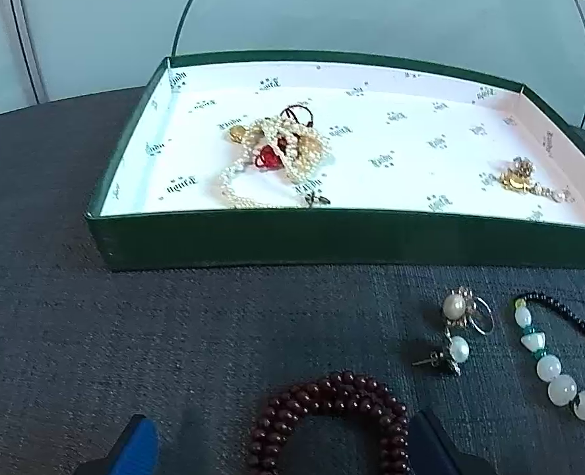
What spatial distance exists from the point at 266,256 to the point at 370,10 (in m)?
0.300

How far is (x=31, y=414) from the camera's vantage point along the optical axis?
0.419 feet

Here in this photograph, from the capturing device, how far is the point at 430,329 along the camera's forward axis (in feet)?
0.551

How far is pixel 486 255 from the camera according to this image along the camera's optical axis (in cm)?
19.1

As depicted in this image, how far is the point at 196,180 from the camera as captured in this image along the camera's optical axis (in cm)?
23.3

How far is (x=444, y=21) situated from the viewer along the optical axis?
35.2 cm

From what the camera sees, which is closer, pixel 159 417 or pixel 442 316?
pixel 159 417

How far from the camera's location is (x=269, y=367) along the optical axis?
0.151 meters

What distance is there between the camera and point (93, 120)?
298mm

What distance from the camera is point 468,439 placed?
5.18 inches

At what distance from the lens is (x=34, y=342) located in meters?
0.152

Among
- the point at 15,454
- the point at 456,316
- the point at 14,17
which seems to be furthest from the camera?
the point at 14,17

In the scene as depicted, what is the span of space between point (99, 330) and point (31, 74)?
1.173ft

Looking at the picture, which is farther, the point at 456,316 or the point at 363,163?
the point at 363,163

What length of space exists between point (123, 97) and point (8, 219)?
0.540 feet

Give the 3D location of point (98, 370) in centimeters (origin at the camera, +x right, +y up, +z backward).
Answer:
(-8.0, -5.2, -14.5)

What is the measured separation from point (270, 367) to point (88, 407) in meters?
0.075

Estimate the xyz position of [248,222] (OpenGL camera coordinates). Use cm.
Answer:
(-1.8, 0.6, -16.6)

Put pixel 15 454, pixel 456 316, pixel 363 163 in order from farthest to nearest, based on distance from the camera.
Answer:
1. pixel 363 163
2. pixel 456 316
3. pixel 15 454

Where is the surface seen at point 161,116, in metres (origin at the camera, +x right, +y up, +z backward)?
(-0.096, 0.094, -0.285)

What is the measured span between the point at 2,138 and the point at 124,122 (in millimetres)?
129

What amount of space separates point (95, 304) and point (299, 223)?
9.9 centimetres

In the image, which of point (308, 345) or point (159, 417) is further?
point (308, 345)
